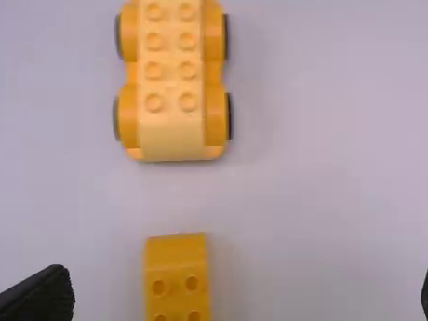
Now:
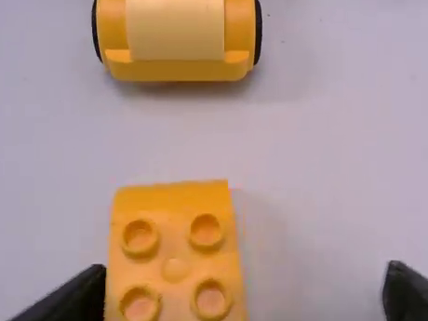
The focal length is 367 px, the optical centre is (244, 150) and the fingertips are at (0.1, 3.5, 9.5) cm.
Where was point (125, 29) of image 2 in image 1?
[138, 137]
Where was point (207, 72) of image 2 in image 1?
[194, 154]
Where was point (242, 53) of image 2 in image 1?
[216, 147]
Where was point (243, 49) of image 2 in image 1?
[217, 145]
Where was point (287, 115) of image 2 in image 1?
[251, 176]
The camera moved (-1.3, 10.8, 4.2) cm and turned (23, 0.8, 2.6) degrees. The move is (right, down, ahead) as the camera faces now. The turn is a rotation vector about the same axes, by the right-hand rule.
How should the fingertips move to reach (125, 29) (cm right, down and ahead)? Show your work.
Match in image 1: (138, 137)
Lens distortion: small
With the camera's turn undone = (138, 137) rotated by (-23, -0.8, -2.6) degrees = (127, 296)
Parallax in y = 296 - 29 = 267 px
Pixels from centre = 296 - 150 = 146 px
Depth = (focal length × move down - pixels from centre × move ahead) / parallax = (367 × 10.8 - 146 × 4.2) / 267 = (3963.6 - 613.2) / 267 = 3350.4 / 267 = 12.5 cm
Right of the camera = (x - centre x) × depth / focal length = (125 - 244) × 12.5 / 367 = -4.1 cm
Down from the camera = (y - centre y) × depth / focal length = (29 - 150) × 12.5 / 367 = -4.1 cm
Offset = (right, down, depth) - fingertips = (-4.1, -4.1, 12.5) - (0.1, 3.5, 9.5) = (-4.2, -7.6, 3.0) cm
If I closed now, would that point be between the fingertips? no
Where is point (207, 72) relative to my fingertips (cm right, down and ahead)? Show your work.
Match in image 1: (194, 154)
Lens distortion: small
With the camera's turn undone = (194, 154) rotated by (-23, -0.8, -2.6) degrees = (188, 313)
Parallax in y = 313 - 72 = 241 px
Pixels from centre = 313 - 150 = 163 px
Depth = (focal length × move down - pixels from centre × move ahead) / parallax = (367 × 10.8 - 163 × 4.2) / 241 = (3963.6 - 684.6) / 241 = 3279 / 241 = 13.6 cm
Right of the camera = (x - centre x) × depth / focal length = (207 - 244) × 13.6 / 367 = -1.4 cm
Down from the camera = (y - centre y) × depth / focal length = (72 - 150) × 13.6 / 367 = -2.9 cm
Offset = (right, down, depth) - fingertips = (-1.4, -2.9, 13.6) - (0.1, 3.5, 9.5) = (-1.5, -6.4, 4.1) cm
If I closed now, would that point be between the fingertips? no
